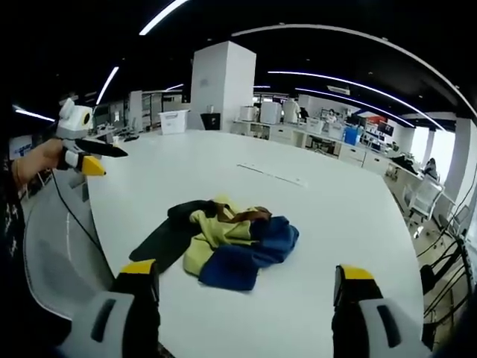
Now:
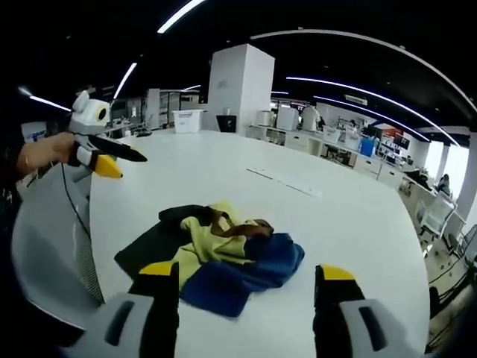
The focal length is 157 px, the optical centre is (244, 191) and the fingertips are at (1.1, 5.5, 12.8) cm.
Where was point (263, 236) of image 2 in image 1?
[263, 220]
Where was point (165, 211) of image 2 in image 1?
[174, 207]
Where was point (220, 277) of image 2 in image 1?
[232, 257]
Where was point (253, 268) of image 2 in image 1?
[259, 246]
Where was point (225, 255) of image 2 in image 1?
[234, 239]
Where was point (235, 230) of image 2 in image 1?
[240, 216]
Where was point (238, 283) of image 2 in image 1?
[248, 260]
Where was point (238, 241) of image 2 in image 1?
[243, 225]
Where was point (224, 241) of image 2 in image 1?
[232, 226]
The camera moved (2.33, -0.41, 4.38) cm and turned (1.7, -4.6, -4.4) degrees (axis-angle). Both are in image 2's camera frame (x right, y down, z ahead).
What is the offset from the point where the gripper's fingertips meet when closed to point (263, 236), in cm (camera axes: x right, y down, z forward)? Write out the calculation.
In image 1: (263, 220)
Lens distortion: small
With the camera's turn undone = (263, 220) rotated by (-1.7, 4.6, 4.4) degrees = (274, 227)
Parallax in x = 274 - 263 = 11 px
Pixels from centre = 274 - 244 = 30 px
Depth = (focal length * move right - pixels from centre * move ahead) / parallax = (157 * 2.33 - 30 * 4.38) / 11 = (365.81 - 131.4) / 11 = 234.41 / 11 = 21.3 cm
Right of the camera: about 2.6 cm
Down from the camera: about 6.4 cm
Offset = (right, down, depth) - fingertips = (2.6, 6.4, 21.3) - (1.1, 5.5, 12.8) = (1.5, 0.9, 8.5) cm
If I closed now, would that point be between the fingertips? no
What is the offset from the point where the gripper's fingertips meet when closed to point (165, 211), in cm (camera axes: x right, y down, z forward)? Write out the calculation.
In image 1: (174, 207)
Lens distortion: too large to triangulate
Depth by eye: about 27.1 cm
Right of the camera: about -15.1 cm
Down from the camera: about 3.8 cm
Offset = (right, down, depth) - fingertips = (-15.1, 3.8, 27.1) - (1.1, 5.5, 12.8) = (-16.2, -1.7, 14.3) cm
If I closed now, would that point be between the fingertips? no
